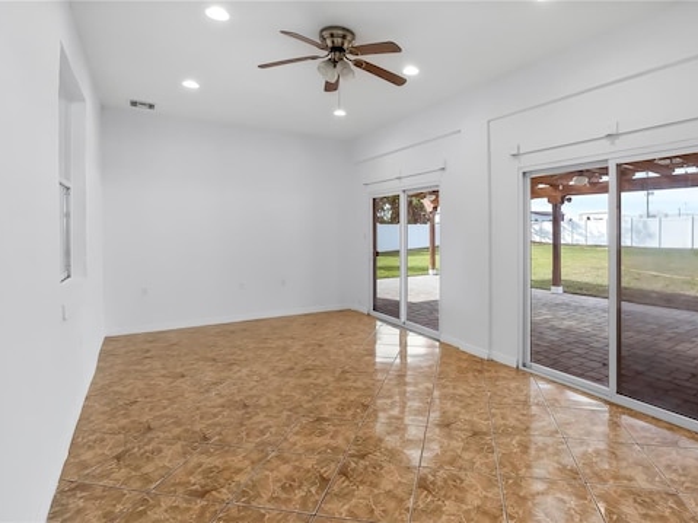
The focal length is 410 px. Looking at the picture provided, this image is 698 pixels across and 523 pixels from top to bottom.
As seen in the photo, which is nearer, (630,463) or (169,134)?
(630,463)

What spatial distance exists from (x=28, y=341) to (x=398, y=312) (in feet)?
17.5

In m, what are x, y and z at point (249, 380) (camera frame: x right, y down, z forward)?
(-0.95, 1.16, 4.13)

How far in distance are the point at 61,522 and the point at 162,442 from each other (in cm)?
79

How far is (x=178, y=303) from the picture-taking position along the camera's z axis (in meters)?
6.46

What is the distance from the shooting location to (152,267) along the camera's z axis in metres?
6.27

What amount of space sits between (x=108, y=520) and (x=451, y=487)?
178 cm

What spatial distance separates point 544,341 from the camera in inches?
195

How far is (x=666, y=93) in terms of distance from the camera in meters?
2.89

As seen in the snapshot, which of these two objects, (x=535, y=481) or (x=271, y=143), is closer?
(x=535, y=481)

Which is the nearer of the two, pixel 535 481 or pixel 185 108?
pixel 535 481

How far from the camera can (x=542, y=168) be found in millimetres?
3924

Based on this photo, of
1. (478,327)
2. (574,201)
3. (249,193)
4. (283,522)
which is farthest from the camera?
(249,193)

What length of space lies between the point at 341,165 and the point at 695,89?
5.51 metres

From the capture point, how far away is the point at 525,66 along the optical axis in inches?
157

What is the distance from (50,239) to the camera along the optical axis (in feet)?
8.07

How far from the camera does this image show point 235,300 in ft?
22.5

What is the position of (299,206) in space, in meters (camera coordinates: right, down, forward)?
(-0.84, -0.97, 7.30)

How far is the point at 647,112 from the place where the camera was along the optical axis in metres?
3.01

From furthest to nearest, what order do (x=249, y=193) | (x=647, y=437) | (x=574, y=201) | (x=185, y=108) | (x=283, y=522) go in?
(x=249, y=193) → (x=185, y=108) → (x=574, y=201) → (x=647, y=437) → (x=283, y=522)

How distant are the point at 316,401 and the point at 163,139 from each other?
4.67 m

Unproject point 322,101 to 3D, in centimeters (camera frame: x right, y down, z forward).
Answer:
(-32, -206, 535)

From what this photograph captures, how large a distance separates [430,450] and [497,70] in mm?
3679
